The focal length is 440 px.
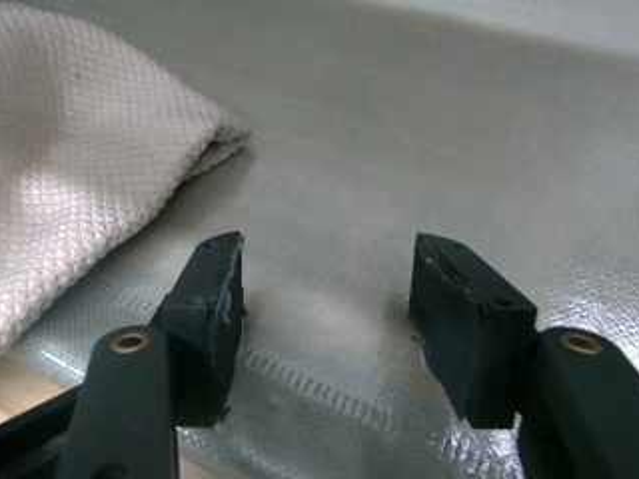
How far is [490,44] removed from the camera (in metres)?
0.22

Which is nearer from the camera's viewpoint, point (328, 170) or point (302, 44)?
point (328, 170)

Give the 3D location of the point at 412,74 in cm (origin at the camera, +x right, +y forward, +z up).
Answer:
(4.3, 20.8, 7.8)

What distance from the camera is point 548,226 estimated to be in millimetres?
148

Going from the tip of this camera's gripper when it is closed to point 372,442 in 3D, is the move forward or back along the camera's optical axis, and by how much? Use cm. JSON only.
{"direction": "back", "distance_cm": 2.6}

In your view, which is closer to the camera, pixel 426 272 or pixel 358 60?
pixel 426 272

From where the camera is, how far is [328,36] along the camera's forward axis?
0.752 feet

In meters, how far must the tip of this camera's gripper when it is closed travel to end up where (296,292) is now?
0.01

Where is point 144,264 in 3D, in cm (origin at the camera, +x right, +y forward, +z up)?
(-5.2, 12.5, -0.7)

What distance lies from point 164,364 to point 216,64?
0.19 m

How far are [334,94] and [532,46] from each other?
10.3 centimetres

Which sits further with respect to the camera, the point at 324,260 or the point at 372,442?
the point at 324,260

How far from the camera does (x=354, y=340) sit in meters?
0.10

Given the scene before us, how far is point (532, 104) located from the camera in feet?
0.64

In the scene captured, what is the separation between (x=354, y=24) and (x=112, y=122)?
0.469 feet

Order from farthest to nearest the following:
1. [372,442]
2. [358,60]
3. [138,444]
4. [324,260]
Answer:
[358,60] > [324,260] > [372,442] > [138,444]

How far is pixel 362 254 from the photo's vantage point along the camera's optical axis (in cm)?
12.5

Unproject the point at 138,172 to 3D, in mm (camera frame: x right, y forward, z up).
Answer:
(-58, 136, 22)

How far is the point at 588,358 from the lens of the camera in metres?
0.06

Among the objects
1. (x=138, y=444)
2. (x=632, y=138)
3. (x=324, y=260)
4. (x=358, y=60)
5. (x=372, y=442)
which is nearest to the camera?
(x=138, y=444)

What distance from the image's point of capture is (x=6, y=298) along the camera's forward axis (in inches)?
3.90

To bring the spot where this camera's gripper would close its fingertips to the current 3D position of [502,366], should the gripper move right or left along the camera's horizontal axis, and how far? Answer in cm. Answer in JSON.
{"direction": "right", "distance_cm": 2.8}

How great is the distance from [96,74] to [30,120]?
3.1 cm

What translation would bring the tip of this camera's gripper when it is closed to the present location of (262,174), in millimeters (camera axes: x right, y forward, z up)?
(-22, 51, 31)

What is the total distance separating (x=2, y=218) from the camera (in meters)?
0.12

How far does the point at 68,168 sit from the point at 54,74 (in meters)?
0.05

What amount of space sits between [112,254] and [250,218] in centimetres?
4.4
